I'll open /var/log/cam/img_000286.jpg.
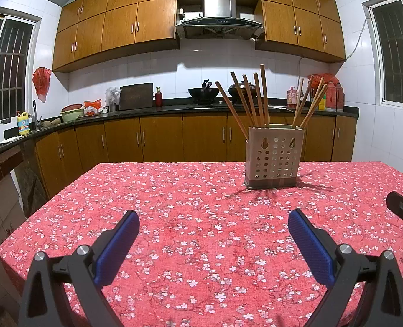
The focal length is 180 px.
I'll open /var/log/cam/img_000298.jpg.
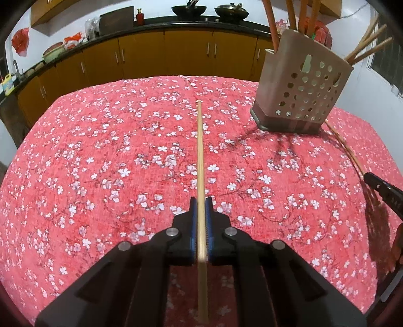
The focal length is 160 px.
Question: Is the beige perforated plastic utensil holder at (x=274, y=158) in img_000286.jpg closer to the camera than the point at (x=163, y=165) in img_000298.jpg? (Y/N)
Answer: N

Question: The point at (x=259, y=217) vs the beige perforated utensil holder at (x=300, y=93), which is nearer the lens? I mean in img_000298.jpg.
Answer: point at (x=259, y=217)

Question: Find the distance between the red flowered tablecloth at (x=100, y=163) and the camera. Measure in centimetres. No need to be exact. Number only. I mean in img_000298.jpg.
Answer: 15

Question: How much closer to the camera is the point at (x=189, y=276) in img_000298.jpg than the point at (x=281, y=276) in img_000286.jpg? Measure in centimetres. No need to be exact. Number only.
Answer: 8

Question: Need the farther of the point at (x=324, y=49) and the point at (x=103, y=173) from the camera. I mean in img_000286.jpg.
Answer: point at (x=324, y=49)

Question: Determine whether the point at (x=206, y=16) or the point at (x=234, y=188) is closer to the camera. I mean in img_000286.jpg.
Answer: point at (x=234, y=188)

